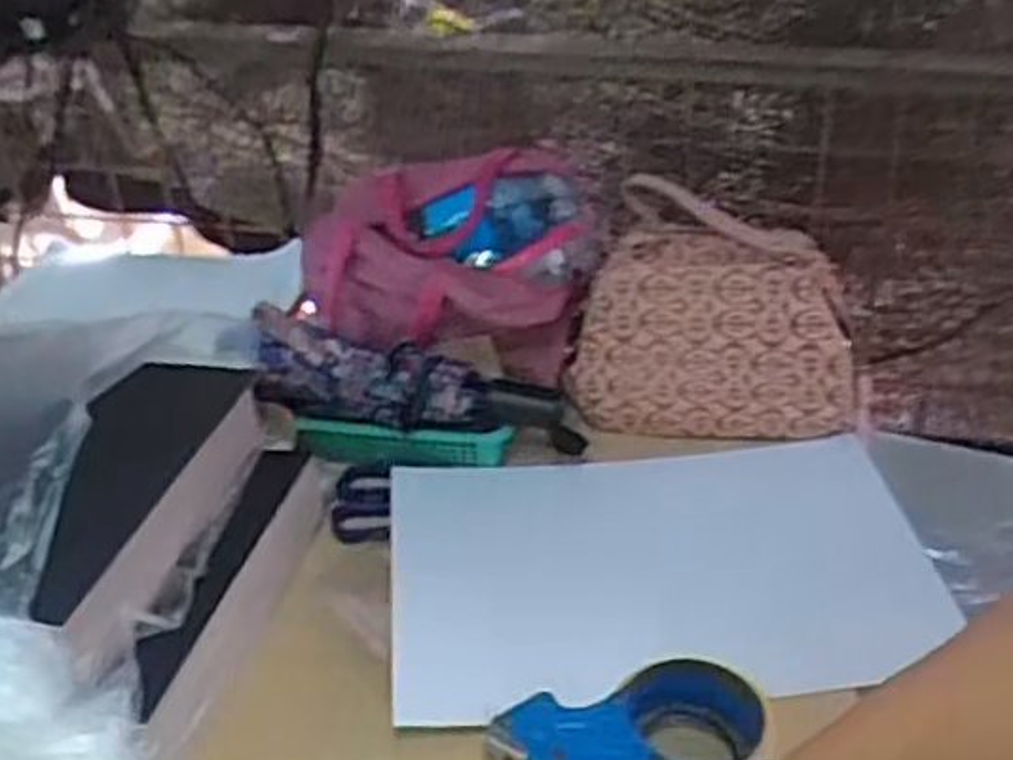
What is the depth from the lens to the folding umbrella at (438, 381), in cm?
87.5
